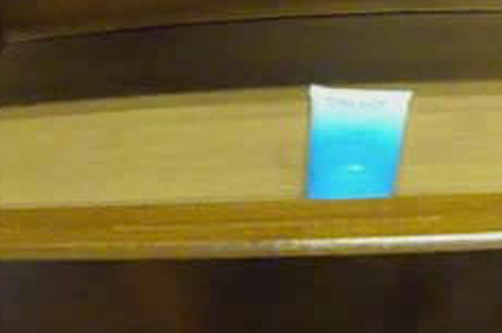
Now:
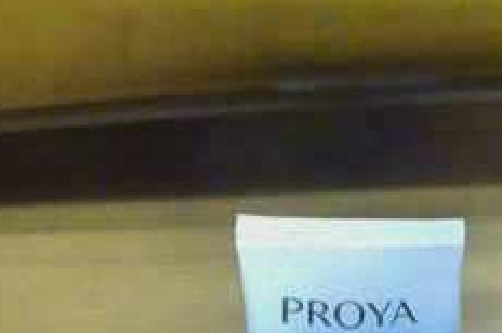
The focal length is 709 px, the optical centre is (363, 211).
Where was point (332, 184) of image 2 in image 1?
[311, 82]
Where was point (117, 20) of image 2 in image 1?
out of view
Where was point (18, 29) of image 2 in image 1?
out of view
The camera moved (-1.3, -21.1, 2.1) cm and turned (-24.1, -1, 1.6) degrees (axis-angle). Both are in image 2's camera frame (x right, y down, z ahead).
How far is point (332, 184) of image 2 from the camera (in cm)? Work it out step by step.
Match in image 1: (311, 82)
Lens distortion: too large to triangulate
Depth by eye: about 28.8 cm
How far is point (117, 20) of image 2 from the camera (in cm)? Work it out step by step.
Match in image 1: out of view, so can't triangulate
Depth by eye: about 17.9 cm
